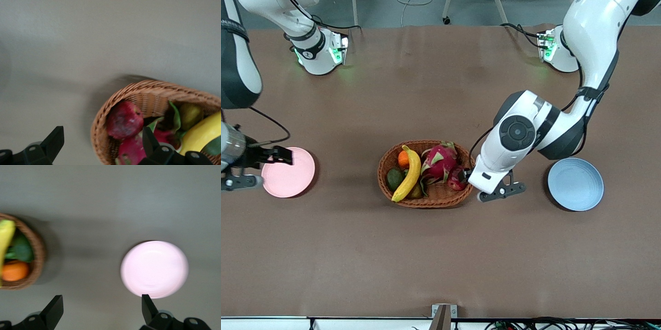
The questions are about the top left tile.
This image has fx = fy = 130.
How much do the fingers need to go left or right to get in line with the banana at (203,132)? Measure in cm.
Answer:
19 centimeters right
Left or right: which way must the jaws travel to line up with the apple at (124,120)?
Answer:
Right
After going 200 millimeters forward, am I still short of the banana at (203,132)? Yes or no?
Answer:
No
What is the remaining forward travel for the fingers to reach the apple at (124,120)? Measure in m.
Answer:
About 0.09 meters
